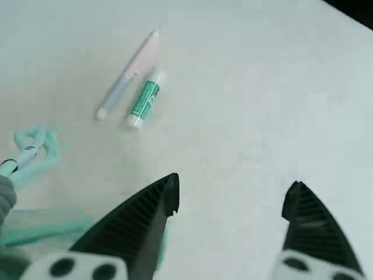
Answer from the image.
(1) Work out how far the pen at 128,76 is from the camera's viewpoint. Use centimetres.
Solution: 33.9 centimetres
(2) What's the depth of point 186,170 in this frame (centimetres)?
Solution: 32.8 centimetres
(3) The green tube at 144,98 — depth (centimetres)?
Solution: 32.8 centimetres
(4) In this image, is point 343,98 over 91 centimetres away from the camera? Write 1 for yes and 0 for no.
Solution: 0
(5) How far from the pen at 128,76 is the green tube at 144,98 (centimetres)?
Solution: 3.8 centimetres
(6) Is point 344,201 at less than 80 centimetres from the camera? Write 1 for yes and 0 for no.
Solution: 1
